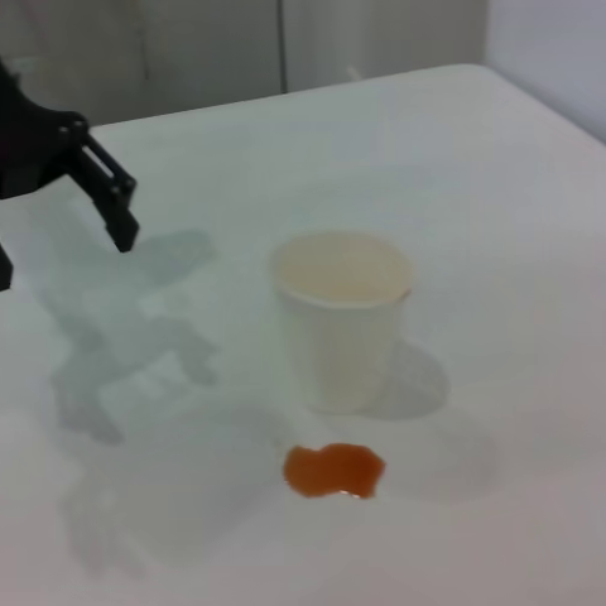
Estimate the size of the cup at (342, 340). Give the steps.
Real size ≈ 9.9 cm
Edges: (342, 232), (342, 412)
Size in the image = 412 - 232 = 180 px
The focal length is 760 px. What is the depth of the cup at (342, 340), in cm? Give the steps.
Distance = focal length × real size / size in the image = 760 × 9.9 / 180 = 41.8 cm
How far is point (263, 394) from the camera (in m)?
0.440
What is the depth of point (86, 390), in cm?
45.3
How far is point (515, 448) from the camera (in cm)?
39.6
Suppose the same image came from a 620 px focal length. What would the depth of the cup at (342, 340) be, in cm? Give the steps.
Distance = focal length × real size / size in the image = 620 × 9.9 / 180 = 34.1 cm
